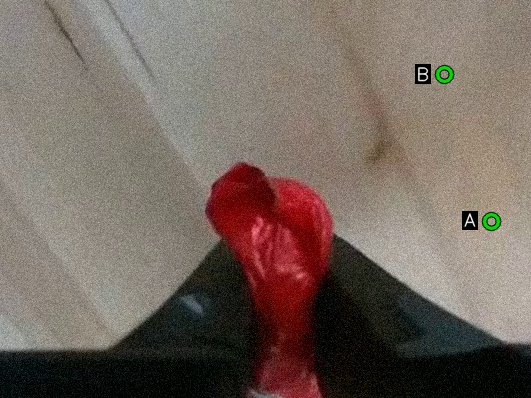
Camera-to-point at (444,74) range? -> 10.5 cm
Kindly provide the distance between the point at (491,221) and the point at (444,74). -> 3.7 cm
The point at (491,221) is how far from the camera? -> 11.8 cm
